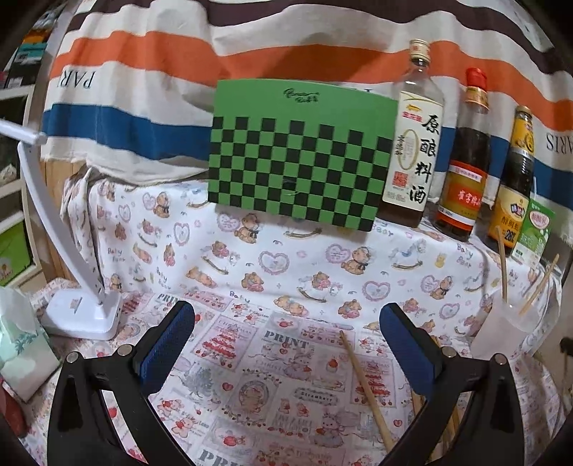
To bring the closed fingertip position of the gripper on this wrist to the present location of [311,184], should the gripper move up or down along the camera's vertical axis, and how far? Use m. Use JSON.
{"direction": "up", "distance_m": 0.086}

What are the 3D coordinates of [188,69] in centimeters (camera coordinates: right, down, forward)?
(-13.1, -22.9, 21.0)

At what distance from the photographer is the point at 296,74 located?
249mm

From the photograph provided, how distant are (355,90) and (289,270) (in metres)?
0.21

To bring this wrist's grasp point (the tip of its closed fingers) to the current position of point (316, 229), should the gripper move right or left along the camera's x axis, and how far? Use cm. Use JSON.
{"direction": "right", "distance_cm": 3.4}

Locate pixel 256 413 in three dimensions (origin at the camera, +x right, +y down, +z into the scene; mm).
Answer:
(-26, 158, 152)

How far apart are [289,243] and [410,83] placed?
24.8cm

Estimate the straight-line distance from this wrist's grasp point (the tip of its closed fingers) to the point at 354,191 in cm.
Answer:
12.0

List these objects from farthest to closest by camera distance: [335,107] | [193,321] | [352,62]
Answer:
[352,62], [335,107], [193,321]

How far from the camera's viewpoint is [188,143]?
0.884ft

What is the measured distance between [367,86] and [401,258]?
26.4 cm

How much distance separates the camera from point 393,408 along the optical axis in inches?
6.23

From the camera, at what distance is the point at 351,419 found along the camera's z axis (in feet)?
0.49

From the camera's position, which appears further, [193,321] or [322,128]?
[322,128]

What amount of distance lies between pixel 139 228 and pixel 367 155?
12.92 inches

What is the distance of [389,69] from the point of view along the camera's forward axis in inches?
9.30

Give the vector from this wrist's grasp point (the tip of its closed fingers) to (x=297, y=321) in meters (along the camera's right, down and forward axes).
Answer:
(0.016, 0.075, 0.151)

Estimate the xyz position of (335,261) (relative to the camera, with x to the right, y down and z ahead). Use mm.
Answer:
(59, 25, 250)

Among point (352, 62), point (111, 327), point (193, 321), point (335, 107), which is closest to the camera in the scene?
point (193, 321)

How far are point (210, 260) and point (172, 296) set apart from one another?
0.09m

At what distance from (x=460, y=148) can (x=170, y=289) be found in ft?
1.53

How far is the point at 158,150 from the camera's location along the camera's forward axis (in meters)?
0.27

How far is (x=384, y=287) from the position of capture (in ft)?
0.83

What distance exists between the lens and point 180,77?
0.21 m

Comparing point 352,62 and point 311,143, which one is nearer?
point 311,143

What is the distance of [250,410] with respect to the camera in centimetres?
15.4

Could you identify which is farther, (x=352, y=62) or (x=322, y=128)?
(x=352, y=62)
